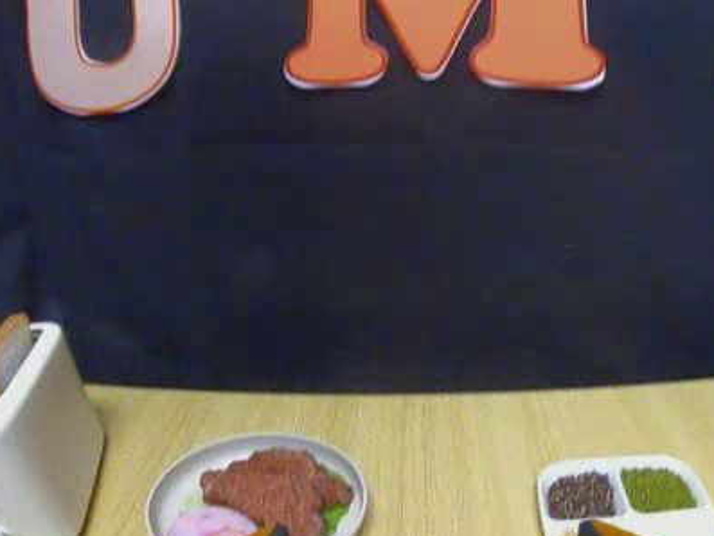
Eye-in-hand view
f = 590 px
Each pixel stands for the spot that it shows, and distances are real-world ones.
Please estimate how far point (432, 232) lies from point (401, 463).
roughly 0.301 m
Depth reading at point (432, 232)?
roughly 0.679 m
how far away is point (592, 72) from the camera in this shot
roughly 0.570 m
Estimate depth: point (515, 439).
roughly 0.555 m
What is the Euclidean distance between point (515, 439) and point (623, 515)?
roughly 0.163 m
